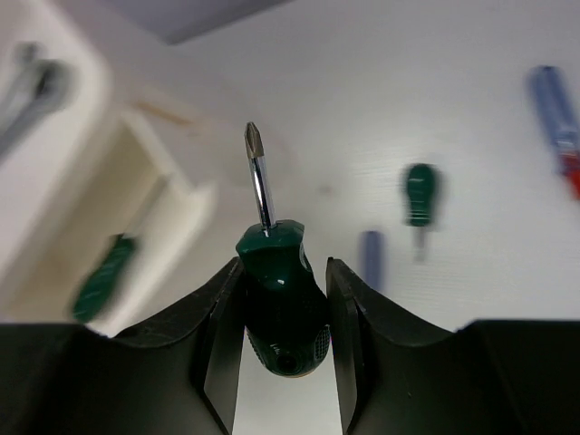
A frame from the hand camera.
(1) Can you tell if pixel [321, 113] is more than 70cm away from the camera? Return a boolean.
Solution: False
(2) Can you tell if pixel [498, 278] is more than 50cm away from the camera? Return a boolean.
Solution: False
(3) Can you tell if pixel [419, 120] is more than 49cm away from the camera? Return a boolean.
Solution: False
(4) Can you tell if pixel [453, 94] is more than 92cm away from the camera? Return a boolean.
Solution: False
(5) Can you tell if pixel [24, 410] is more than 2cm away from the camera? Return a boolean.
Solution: True
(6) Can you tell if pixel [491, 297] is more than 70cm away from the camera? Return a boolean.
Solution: False
